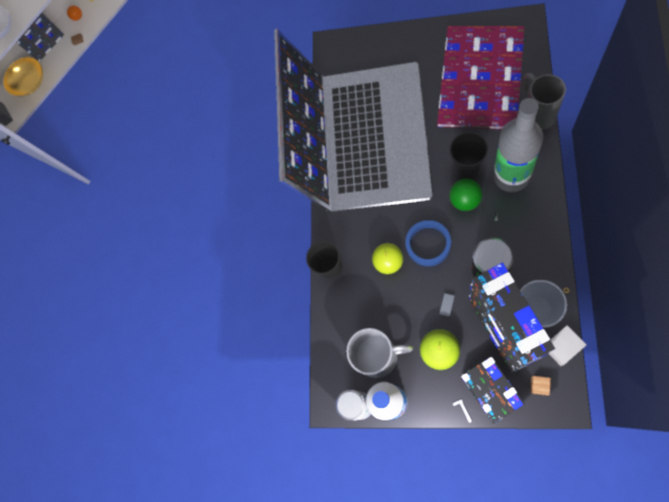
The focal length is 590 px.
Input: Of the block @ (566, 345) and the book @ (481, 76), is the latter farther from the camera?
Output: Yes
Input: Do you think the point at (214, 501) or the mug @ (546, 94) is closer to the camera?
Output: Should be the mug @ (546, 94).
Input: Which is the far one, the point at (134, 320) or the cup @ (324, 259)?
Output: It's the point at (134, 320).
Input: I want to know how far the point at (321, 335) is from the camera.
Output: Looks like 1.25 m.
Input: Distance of the point at (423, 108) from the lens?
Output: It's 1.34 m away.
Input: checking depth order, the point at (336, 440) or the point at (360, 133) nearer the camera?
Output: The point at (360, 133) is closest.
Input: I want to know how far the point at (323, 149) is from the camera.
Output: Estimated at 1.32 m.
